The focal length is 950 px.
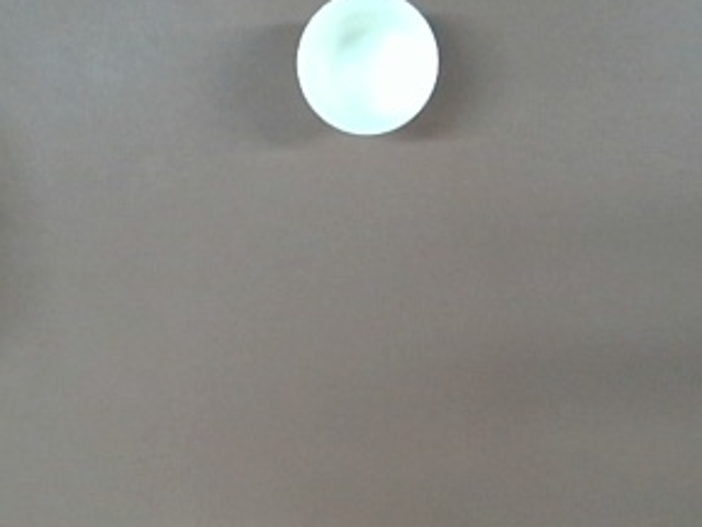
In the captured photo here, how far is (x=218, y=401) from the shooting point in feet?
2.097

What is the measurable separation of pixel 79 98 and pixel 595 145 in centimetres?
33.2

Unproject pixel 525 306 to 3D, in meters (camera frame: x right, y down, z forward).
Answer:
(0.114, 0.029, 0.628)

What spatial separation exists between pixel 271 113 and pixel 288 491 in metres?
0.257

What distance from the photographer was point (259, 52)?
1.980ft

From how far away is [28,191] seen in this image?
2.027ft

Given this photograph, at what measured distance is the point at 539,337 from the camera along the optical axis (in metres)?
0.631

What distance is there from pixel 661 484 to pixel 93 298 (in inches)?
15.99

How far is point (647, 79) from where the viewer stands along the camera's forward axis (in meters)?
0.605

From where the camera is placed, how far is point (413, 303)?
628mm

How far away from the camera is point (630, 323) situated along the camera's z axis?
62.9cm

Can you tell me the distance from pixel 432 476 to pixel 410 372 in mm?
76

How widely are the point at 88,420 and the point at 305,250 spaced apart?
19.2 centimetres

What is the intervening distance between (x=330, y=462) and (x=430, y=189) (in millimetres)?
198

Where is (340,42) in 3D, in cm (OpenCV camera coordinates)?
(-0.7, -12.3, 53.4)

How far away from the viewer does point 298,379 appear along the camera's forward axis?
637 mm

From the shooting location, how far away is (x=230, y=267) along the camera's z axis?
0.625m

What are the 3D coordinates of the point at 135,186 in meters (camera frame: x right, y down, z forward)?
(-0.142, -0.050, 0.617)
